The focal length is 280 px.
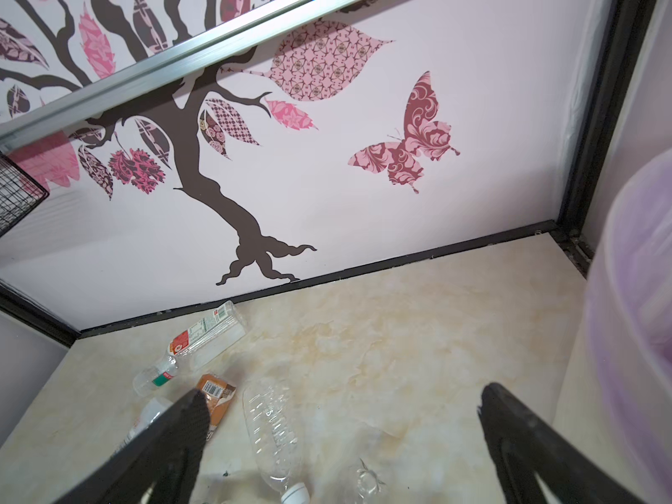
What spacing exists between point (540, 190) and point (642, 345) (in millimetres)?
502

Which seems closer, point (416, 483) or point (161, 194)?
point (416, 483)

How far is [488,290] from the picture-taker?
0.465 metres

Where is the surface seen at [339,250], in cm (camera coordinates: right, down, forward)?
(0.9, -0.5, 60.5)

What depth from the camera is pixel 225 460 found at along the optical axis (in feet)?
1.414

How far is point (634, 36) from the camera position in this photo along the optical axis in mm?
318

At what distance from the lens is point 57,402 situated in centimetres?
62.2

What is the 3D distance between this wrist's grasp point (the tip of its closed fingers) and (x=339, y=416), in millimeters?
365

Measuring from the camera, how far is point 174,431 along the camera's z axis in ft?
0.266

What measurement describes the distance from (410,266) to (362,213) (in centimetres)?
13.5

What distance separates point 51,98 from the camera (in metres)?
0.410

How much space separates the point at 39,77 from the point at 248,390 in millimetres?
526

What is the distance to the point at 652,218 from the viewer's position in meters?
0.167

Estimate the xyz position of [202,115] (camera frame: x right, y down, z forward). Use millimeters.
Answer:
(-204, -196, 431)

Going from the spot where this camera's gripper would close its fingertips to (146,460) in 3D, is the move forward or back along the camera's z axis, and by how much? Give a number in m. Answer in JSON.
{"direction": "back", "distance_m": 0.026}

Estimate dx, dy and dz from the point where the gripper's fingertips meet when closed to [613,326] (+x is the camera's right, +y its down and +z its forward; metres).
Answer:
(0.122, -0.015, 0.027)

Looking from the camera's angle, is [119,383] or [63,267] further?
[63,267]

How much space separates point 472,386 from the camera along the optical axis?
0.385 m

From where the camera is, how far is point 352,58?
0.379m

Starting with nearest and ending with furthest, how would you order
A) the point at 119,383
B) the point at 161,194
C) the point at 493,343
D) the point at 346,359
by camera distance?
the point at 493,343 < the point at 346,359 < the point at 161,194 < the point at 119,383

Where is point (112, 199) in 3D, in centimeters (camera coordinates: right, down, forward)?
(-41.2, -9.2, 53.1)

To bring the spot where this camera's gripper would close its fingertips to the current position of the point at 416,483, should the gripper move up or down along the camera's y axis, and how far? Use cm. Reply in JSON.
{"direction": "down", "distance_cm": 20.8}

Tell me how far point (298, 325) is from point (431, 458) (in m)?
0.293

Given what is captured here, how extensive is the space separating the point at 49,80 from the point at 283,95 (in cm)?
32.3

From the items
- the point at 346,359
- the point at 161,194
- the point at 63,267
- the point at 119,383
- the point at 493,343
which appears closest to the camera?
the point at 493,343

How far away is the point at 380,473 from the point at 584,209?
517mm

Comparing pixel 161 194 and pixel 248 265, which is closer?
pixel 161 194
